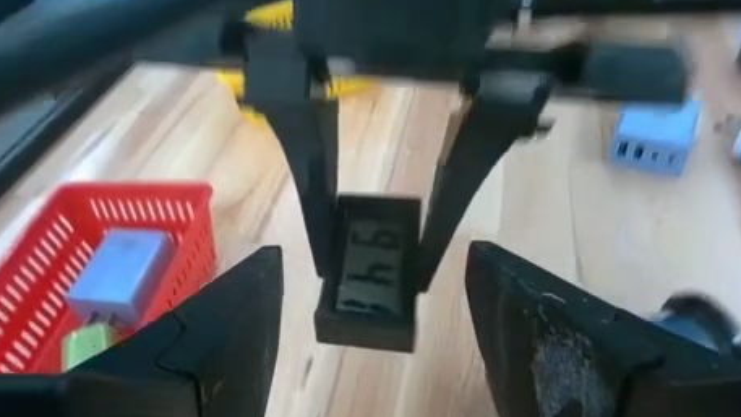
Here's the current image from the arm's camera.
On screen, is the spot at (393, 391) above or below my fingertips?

below

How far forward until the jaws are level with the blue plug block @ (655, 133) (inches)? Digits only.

9.0

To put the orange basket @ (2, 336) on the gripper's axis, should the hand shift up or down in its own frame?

down

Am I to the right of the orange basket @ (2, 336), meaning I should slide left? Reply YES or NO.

YES

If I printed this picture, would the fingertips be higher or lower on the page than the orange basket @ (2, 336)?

higher

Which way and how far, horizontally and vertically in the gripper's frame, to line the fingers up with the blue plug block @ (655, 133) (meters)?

right 0.197 and down 0.033

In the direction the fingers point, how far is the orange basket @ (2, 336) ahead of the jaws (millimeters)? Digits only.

147

